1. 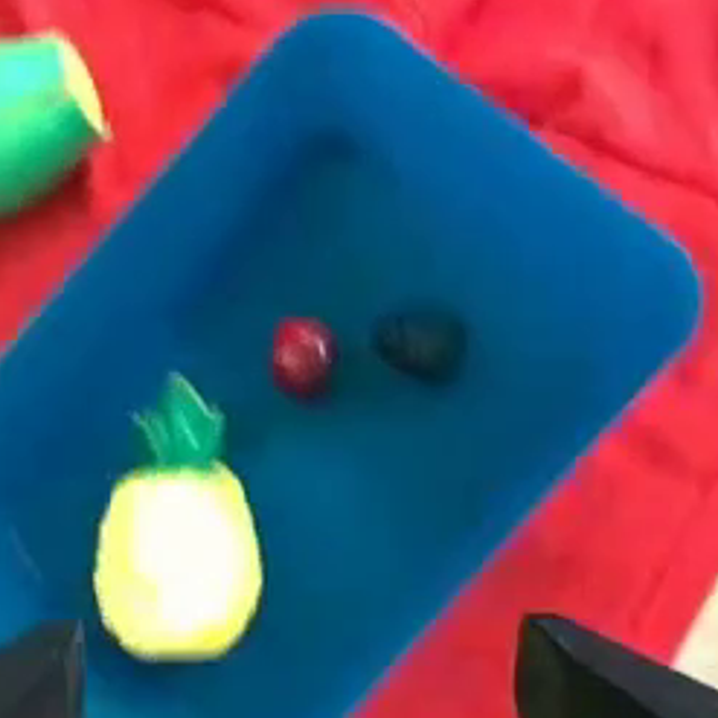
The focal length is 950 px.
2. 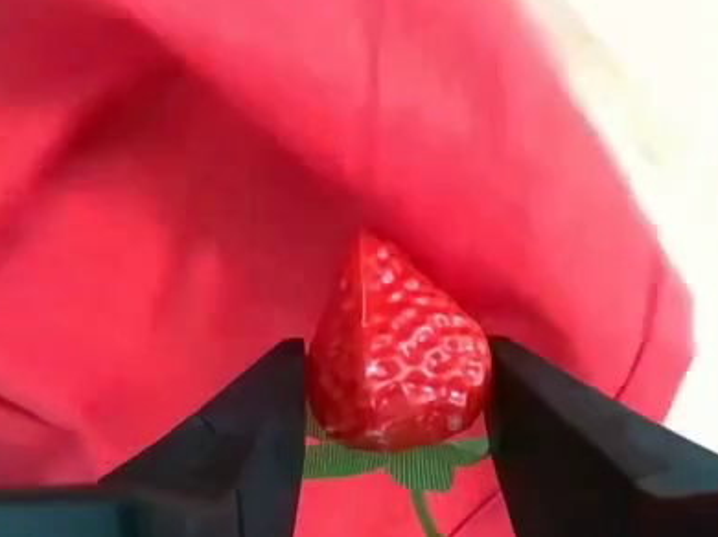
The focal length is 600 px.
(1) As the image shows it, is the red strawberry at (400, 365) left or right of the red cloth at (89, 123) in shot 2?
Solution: right
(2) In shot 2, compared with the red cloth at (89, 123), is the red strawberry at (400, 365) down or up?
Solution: down
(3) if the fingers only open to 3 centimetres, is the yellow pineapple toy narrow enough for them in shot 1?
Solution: Nope.
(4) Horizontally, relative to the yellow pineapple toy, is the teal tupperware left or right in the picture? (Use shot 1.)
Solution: right
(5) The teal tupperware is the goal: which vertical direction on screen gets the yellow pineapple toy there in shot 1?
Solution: up
